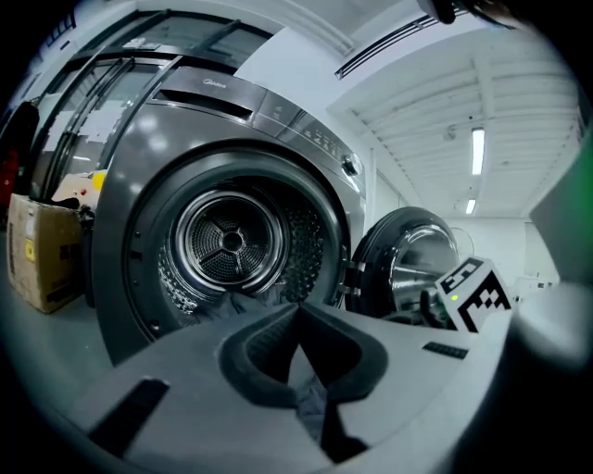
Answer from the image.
<question>please estimate depth for the dark front-loading washing machine at (278, 120)
Round it.</question>
<answer>approx. 0.2 m</answer>
<question>Find the distance between pixel (397, 137) and the camera. Round it.</question>
<answer>approx. 1.8 m</answer>
<question>Give me the range from the camera to pixel (372, 178). Round it.</question>
<answer>approx. 2.0 m</answer>
<question>Between pixel (384, 189) and pixel (289, 121), which is further from where the shot was taken?</question>
<answer>pixel (384, 189)</answer>
<question>How far does the camera sit from pixel (195, 292)? Round it.</question>
<answer>approx. 0.5 m</answer>
<question>does pixel (363, 147) exceed 1.3 m in distance from the camera
(yes/no)</question>
<answer>yes</answer>
<question>Estimate the distance from the camera to pixel (295, 220). Round it.</question>
<answer>approx. 0.7 m</answer>
